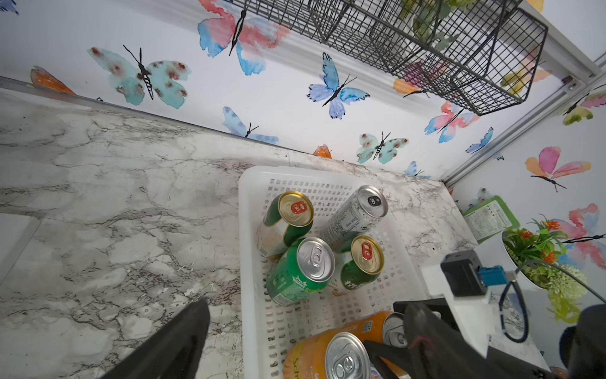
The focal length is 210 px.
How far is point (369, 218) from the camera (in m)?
0.301
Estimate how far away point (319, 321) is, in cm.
34.0
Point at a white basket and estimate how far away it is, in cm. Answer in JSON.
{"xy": [274, 325], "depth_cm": 31.0}
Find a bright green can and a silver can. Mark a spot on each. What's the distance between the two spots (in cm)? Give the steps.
Bright green can: pixel (301, 273), depth ≈ 24.7 cm
Silver can: pixel (363, 209), depth ≈ 29.9 cm
Difference across the image ≈ 10.7 cm
Depth difference = 29.9 − 24.7 = 5.2 cm
Straight-line distance = √(difference across the image² + depth difference²) = √(10.7² + 5.2²) = 11.9 cm
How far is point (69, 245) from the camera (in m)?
0.272
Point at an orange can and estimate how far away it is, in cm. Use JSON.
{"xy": [329, 356], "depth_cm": 21.4}
